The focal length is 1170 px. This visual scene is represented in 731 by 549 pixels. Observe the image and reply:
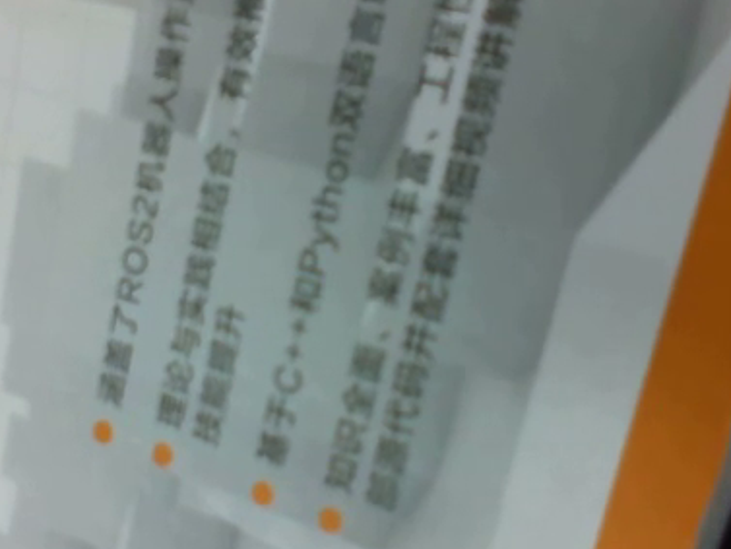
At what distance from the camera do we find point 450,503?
11.9 cm

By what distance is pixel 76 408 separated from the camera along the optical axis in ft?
0.442

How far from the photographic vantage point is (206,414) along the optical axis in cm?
12.9

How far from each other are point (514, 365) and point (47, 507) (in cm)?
5.9

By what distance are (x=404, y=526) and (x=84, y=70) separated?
0.202 feet

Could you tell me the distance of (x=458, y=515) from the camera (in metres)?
0.119

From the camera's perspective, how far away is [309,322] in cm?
12.4

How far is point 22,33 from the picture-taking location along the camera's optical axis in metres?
0.136

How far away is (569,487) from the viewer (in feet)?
0.376

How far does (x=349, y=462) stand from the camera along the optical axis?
123 millimetres

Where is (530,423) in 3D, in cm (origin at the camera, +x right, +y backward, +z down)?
(1.6, -11.6, 1.5)

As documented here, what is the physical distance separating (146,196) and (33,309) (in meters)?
0.020

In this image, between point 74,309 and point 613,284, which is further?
point 74,309

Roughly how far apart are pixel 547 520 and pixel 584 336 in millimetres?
19

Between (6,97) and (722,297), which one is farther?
(6,97)

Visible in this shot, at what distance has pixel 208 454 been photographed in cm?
12.9

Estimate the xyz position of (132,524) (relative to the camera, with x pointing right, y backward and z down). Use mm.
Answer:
(-27, -132, 29)

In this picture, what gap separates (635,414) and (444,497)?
0.068ft

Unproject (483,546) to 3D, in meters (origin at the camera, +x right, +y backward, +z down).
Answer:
(0.012, -0.118, 0.027)

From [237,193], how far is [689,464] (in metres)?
0.054
